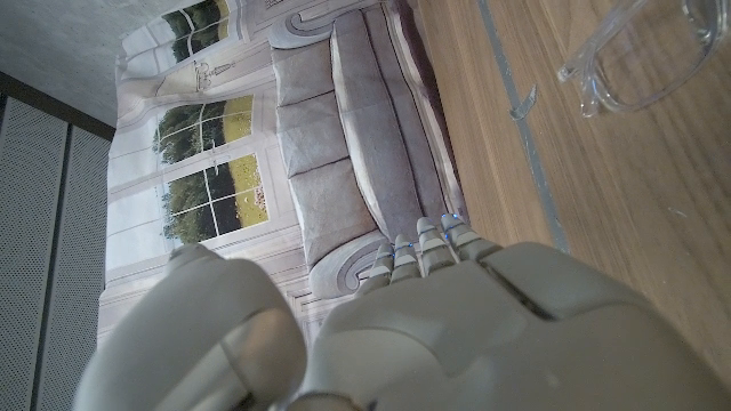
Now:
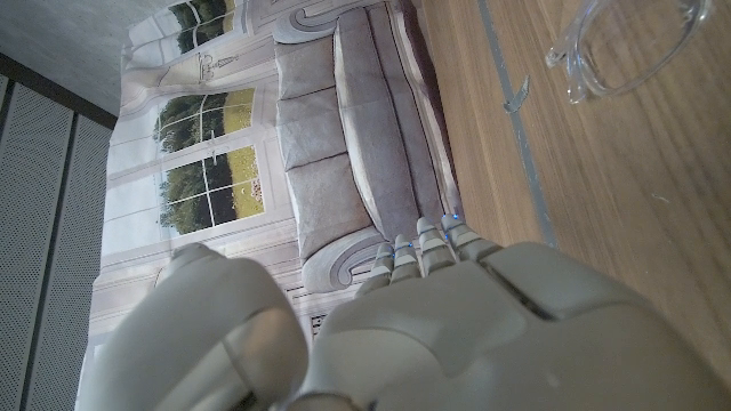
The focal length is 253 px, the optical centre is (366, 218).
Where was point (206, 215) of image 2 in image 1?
[210, 225]
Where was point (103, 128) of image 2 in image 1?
[99, 139]
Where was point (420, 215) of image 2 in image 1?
[424, 216]
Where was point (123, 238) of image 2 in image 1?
[128, 251]
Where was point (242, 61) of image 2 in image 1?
[239, 67]
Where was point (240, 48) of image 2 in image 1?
[236, 55]
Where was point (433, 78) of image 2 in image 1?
[432, 78]
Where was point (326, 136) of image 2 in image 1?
[327, 141]
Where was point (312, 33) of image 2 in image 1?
[308, 38]
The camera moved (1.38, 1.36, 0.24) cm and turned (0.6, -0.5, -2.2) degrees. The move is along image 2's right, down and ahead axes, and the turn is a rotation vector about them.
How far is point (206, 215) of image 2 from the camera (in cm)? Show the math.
Same point in image 1: (210, 225)
Lens distortion: small
With the camera's turn undone = (210, 225) rotated by (-0.6, 0.5, 2.2) degrees = (213, 222)
Disparity in x = 213 - 206 = 7 px, too small to triangulate
Estimated depth: about 58.0 cm
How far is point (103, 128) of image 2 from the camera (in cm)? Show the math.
Same point in image 1: (99, 139)
Lens distortion: small, but non-square pixels can throw off triangulation
Estimated depth: about 126.3 cm
